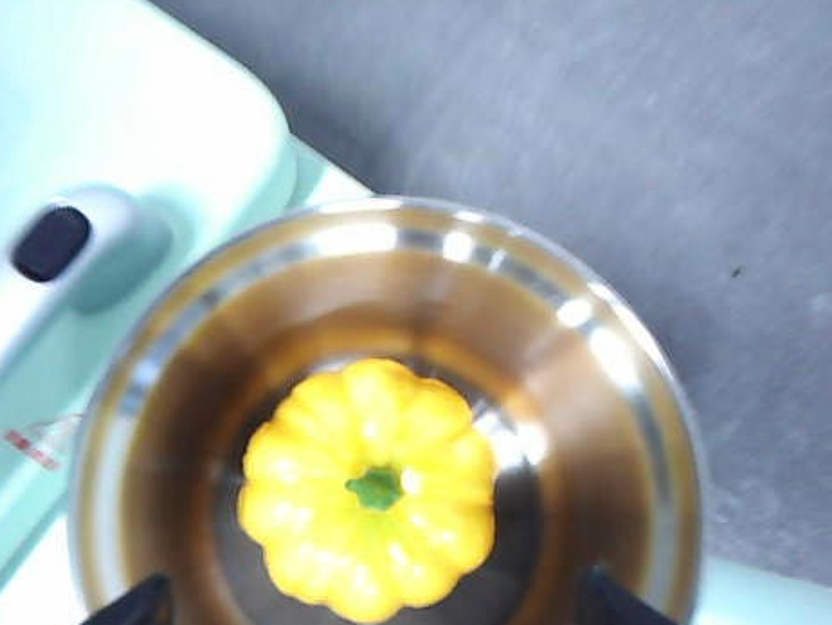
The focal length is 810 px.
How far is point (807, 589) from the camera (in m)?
0.223
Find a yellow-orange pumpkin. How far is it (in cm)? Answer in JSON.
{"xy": [370, 492], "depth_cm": 23.0}
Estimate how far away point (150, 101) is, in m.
0.266
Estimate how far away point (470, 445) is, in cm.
23.8
